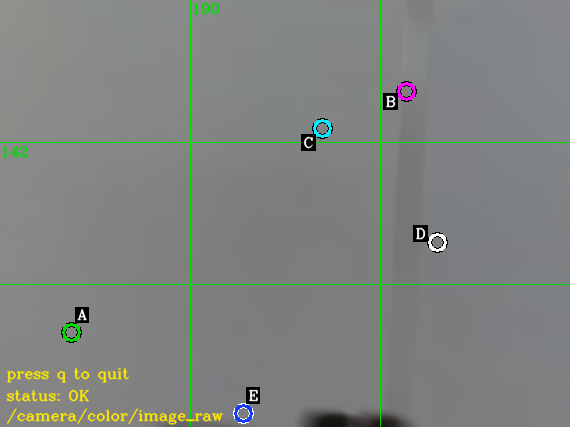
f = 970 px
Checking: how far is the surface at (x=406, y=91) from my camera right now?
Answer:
73.8 cm
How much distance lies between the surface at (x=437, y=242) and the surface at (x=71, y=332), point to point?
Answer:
27.5 cm
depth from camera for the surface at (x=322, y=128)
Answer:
73.2 cm
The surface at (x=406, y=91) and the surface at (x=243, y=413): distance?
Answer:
26.8 cm
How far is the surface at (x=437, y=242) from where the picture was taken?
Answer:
72.0 cm
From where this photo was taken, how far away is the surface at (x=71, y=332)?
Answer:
70.4 cm
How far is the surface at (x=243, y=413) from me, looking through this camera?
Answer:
69.2 cm
